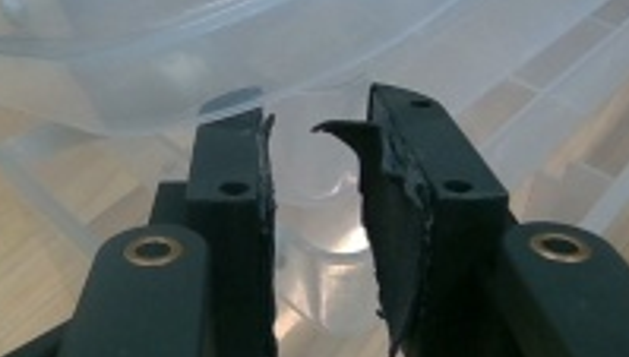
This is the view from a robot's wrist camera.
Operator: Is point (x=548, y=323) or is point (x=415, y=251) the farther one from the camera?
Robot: point (x=415, y=251)
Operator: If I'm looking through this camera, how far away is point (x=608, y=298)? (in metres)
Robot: about 0.071 m
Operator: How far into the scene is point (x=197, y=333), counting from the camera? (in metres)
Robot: about 0.065 m
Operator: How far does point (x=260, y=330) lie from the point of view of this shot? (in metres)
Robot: about 0.089 m
